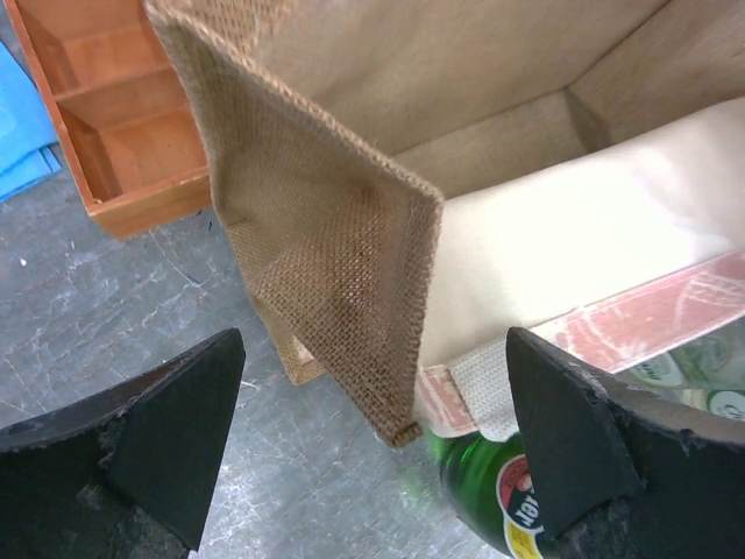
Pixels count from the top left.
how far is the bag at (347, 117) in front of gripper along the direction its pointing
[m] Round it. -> 0.18
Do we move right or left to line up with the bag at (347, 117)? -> left
